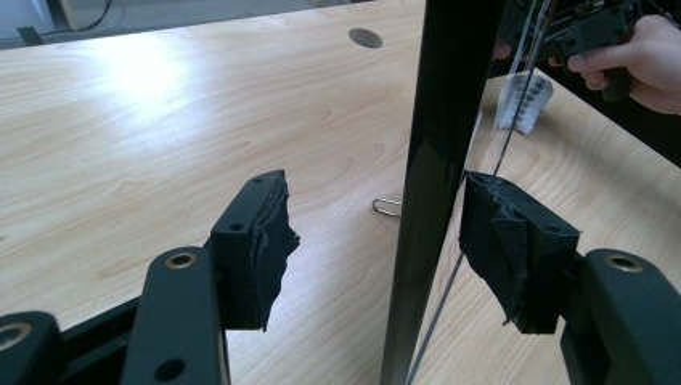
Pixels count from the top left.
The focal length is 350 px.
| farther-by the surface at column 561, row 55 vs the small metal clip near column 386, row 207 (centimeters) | 8.2 |
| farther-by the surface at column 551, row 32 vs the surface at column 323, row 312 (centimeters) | 15.9 |
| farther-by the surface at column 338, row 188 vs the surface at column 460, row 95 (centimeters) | 23.7 |
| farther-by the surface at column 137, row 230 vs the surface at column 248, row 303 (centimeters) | 16.2 |
